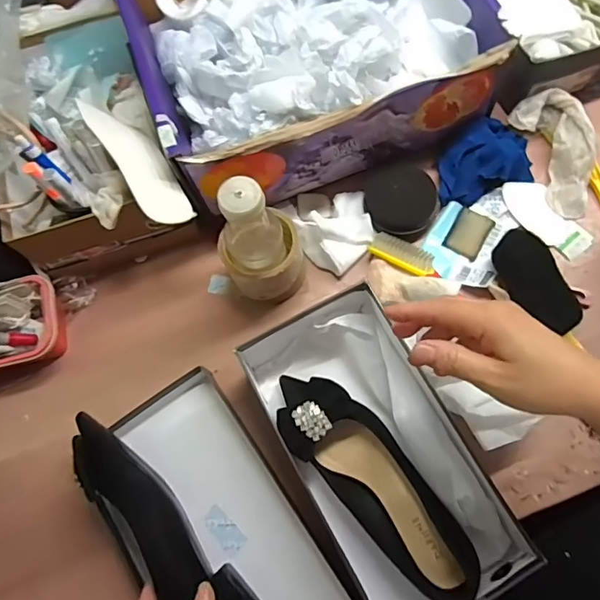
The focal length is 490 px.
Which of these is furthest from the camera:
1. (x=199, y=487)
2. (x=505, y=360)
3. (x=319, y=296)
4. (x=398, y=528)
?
(x=319, y=296)

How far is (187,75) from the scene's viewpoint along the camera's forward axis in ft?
1.897

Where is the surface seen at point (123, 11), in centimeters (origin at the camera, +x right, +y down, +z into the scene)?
(-21.3, -35.2, 60.4)

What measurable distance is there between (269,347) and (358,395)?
11.6 centimetres

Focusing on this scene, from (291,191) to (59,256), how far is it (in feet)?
0.941

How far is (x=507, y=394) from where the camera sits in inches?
12.05

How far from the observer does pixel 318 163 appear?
1.936 ft

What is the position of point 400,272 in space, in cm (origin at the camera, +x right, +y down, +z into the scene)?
(11.8, -3.3, 56.7)

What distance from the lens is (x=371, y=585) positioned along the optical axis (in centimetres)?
48.7

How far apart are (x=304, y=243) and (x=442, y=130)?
0.753 feet

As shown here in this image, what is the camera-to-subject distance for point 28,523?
559mm

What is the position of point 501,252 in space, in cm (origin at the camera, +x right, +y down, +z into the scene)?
(23.4, -5.6, 55.4)

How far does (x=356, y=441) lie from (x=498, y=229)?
1.030ft

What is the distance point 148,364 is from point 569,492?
483 millimetres

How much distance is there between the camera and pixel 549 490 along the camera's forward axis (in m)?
0.499

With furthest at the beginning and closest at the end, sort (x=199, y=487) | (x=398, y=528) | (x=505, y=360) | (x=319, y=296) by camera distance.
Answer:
(x=319, y=296) > (x=199, y=487) > (x=398, y=528) > (x=505, y=360)

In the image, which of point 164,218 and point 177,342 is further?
point 177,342

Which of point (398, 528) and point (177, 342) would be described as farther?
point (177, 342)

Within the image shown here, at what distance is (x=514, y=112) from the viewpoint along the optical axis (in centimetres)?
61.8

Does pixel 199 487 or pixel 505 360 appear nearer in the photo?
pixel 505 360

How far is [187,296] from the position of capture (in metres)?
0.616

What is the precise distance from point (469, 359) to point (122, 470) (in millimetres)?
352

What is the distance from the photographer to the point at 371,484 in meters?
0.494
